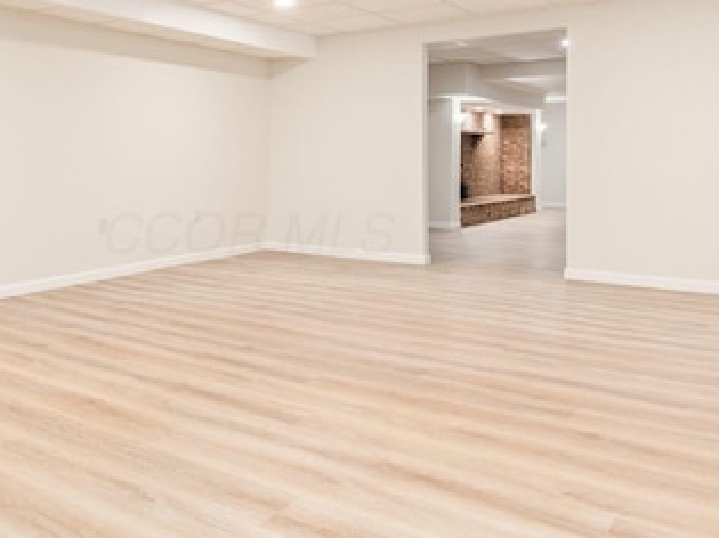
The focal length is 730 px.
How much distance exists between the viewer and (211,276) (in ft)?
22.3

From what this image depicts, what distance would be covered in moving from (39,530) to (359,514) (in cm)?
97

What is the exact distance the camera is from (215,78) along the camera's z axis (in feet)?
25.4

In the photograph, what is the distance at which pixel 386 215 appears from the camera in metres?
8.11

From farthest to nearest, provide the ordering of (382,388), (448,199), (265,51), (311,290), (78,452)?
(448,199) → (265,51) → (311,290) → (382,388) → (78,452)

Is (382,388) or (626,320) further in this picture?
(626,320)

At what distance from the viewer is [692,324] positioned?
5.30 metres

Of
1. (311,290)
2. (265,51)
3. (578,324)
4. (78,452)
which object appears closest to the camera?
(78,452)

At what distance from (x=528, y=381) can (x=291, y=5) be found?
429cm

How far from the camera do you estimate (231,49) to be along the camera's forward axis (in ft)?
25.0

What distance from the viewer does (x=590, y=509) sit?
2.47 metres

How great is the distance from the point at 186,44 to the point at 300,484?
5821 millimetres

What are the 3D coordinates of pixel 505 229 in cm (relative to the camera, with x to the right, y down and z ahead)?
(228, -67, 1229)

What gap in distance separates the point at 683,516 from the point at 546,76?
10622mm

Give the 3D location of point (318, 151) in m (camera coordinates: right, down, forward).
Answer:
(-0.50, -1.37, 8.42)

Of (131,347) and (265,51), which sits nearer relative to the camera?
(131,347)

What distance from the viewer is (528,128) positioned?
16988 millimetres

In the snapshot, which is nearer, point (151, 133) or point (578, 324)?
point (578, 324)

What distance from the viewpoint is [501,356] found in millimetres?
4294

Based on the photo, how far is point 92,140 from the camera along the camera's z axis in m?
6.23

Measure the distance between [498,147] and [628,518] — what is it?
1485 centimetres

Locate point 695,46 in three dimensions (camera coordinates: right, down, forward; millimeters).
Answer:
(2709, -1849, 6415)

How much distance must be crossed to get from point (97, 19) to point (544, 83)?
31.9 ft
